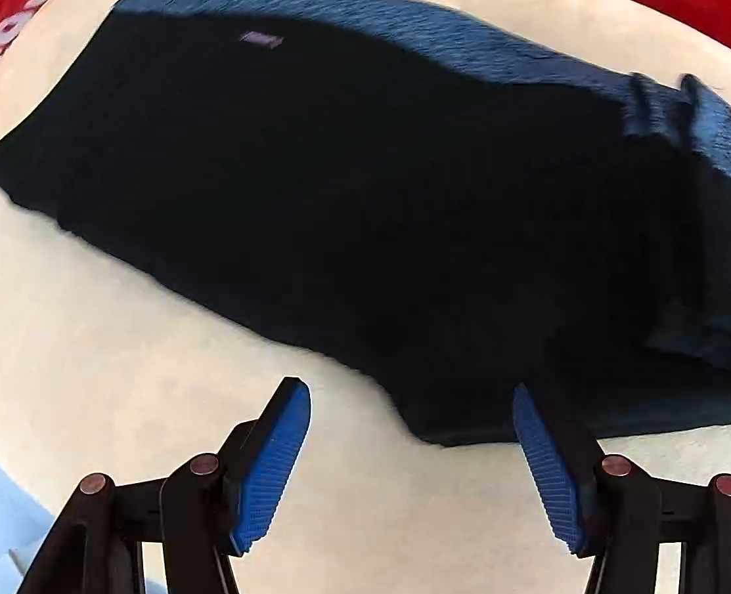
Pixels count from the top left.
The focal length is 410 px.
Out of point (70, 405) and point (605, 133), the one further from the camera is point (70, 405).
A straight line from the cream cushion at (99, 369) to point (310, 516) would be 0.130 m long.
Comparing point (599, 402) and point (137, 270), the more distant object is point (137, 270).
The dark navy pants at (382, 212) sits 0.166 m from the camera.
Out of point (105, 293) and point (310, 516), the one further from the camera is point (105, 293).
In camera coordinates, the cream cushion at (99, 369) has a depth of 0.179 m.
